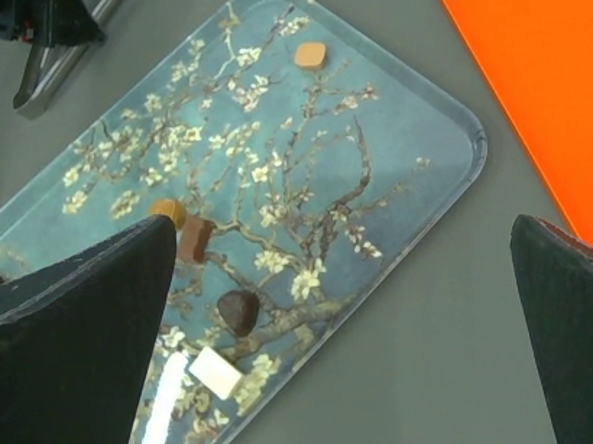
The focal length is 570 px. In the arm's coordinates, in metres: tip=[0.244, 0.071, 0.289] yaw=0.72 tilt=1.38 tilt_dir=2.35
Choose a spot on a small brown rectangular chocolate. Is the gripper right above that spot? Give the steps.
Small brown rectangular chocolate: at (197, 232)
Going straight down, the gripper lands at: (443, 367)
Offset right in the picture ≈ -0.189 m
Offset up in the picture ≈ 0.105 m
Picture right, in the arm's axes = (cos(yaw), sin(yaw)) = (cos(0.72), sin(0.72)) = (0.752, 0.659)
Picture up, in the arm's axes = (-sin(yaw), cos(yaw)) = (-0.659, 0.752)
Move = offset right · picture right + offset up · picture up = -0.189 · (0.752, 0.659) + 0.105 · (-0.659, 0.752) = (-0.211, -0.046) m
Target = tip + move = (0.244, 0.071) + (-0.211, -0.046) = (0.033, 0.025) m
Distance to move = √((-0.211)² + (-0.046)²) = 0.216 m
Lined up (within 0.02 m)? 0.216 ≥ 0.02, so no
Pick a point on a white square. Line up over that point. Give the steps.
White square: at (213, 369)
Going straight down, the gripper lands at: (443, 367)
Offset right in the picture ≈ -0.164 m
Offset up in the picture ≈ 0.000 m
Picture right, in the arm's axes = (cos(yaw), sin(yaw)) = (cos(0.72), sin(0.72)) = (0.752, 0.659)
Picture up, in the arm's axes = (-sin(yaw), cos(yaw)) = (-0.659, 0.752)
Move = offset right · picture right + offset up · picture up = -0.164 · (0.752, 0.659) + 0.000 · (-0.659, 0.752) = (-0.123, -0.108) m
Target = tip + move = (0.244, 0.071) + (-0.123, -0.108) = (0.121, -0.037) m
Distance to move = √((-0.123)² + (-0.108)²) = 0.164 m
Lined up before the move (within 0.02 m)? 0.164 ≥ 0.02, so no
